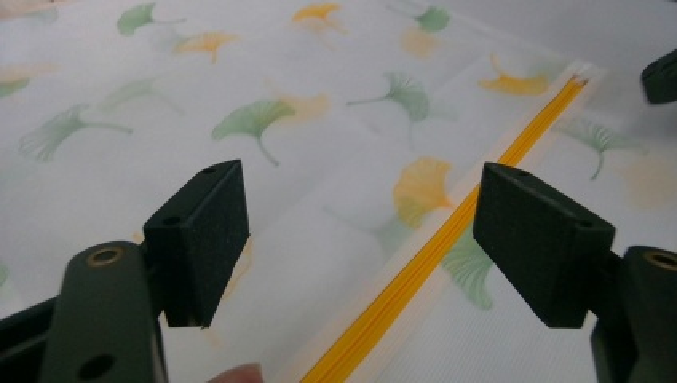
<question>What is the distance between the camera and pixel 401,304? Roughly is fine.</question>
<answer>159 millimetres</answer>
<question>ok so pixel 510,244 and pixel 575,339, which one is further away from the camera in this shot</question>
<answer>Pixel 575,339</answer>
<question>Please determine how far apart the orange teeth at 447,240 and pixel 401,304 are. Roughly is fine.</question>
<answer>45 millimetres</answer>
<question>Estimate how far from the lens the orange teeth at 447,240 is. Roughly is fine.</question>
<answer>182 millimetres</answer>
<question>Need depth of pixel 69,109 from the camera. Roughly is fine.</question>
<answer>230 millimetres</answer>
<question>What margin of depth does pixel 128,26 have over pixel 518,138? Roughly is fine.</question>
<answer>73 millimetres</answer>
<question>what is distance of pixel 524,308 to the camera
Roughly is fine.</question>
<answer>161 millimetres</answer>
